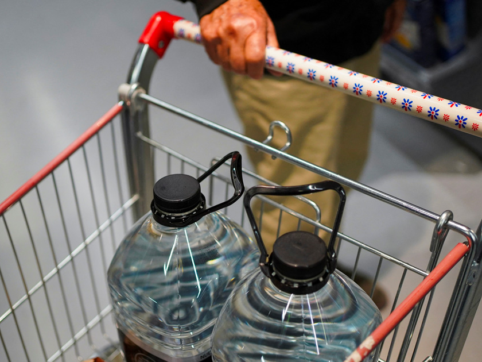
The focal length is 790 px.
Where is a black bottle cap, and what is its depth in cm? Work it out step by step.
Pixel: (299, 255)
Opposite edges: (271, 253), (327, 260)
Span in the image = √((327 - 271)² + (260 - 253)²) = 56 px
Real span ≈ 5.7 cm
Distance from the camera = focal length × real span / span in the image = 790 × 5.7 / 56 = 80.4 cm
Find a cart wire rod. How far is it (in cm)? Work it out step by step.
Pixel: (310, 166)
Opposite edges: (134, 94), (473, 235)
Span in the image = √((473 - 134)² + (235 - 94)²) = 367 px
Real span ≈ 42.3 cm
Distance from the camera = focal length × real span / span in the image = 790 × 42.3 / 367 = 91.1 cm
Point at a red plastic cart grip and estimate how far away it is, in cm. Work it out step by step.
Pixel: (159, 31)
Opposite edges: (151, 49), (167, 13)
Span in the image = √((167 - 151)² + (49 - 13)²) = 39 px
Real span ≈ 5.6 cm
Distance from the camera = focal length × real span / span in the image = 790 × 5.6 / 39 = 113.4 cm
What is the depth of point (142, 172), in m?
1.15
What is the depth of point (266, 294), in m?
0.84
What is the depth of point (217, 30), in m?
1.07
